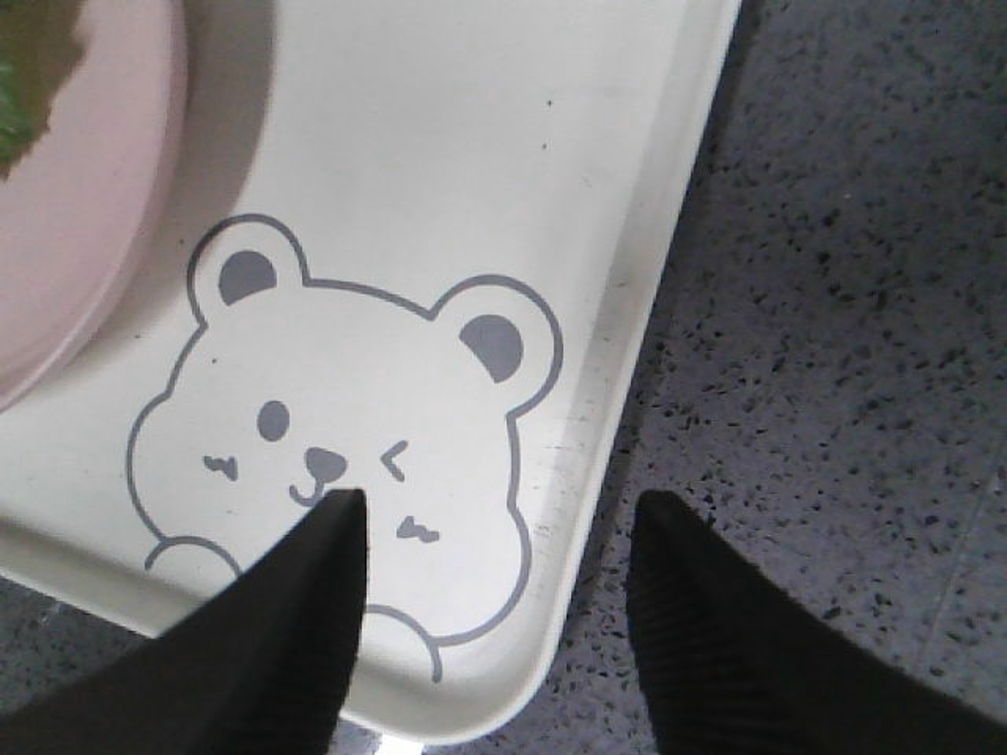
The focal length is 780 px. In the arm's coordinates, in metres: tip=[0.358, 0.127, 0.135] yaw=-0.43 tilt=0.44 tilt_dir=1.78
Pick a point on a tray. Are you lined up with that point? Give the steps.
Tray: at (389, 298)
Where the gripper would land: (574, 470)
Offset right in the picture ~ -0.048 m
Offset up in the picture ~ 0.041 m
Picture right, in the arm's axes = (cos(yaw), sin(yaw)) = (cos(-0.43), sin(-0.43)) = (0.909, -0.417)
Picture up, in the arm's axes = (-sin(yaw), cos(yaw)) = (0.417, 0.909)
Move = offset right * picture right + offset up * picture up = -0.048 * (0.909, -0.417) + 0.041 * (0.417, 0.909) = (-0.027, 0.057) m
New position = tip + move = (0.358, 0.127) + (-0.027, 0.057) = (0.331, 0.184) m
Distance to move = sqrt((-0.027)**2 + 0.057**2) = 0.063 m
Lined up (within 0.02 m)? 0.063 >= 0.02, so no
